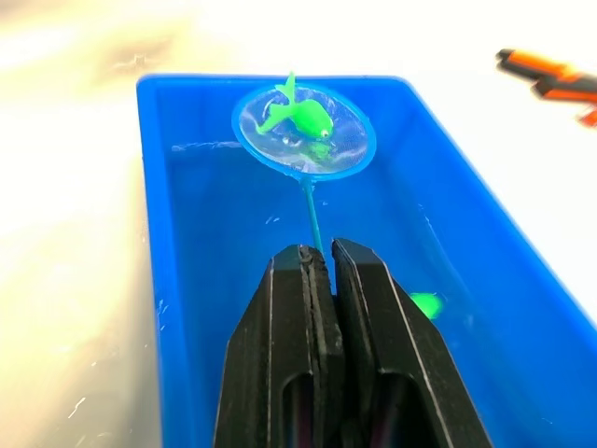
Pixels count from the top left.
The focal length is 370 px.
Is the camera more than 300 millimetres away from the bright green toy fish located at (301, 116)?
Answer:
no
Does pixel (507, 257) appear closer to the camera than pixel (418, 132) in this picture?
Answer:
yes
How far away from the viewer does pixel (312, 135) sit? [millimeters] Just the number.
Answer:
199
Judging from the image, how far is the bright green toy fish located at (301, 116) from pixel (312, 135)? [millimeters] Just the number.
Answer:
12
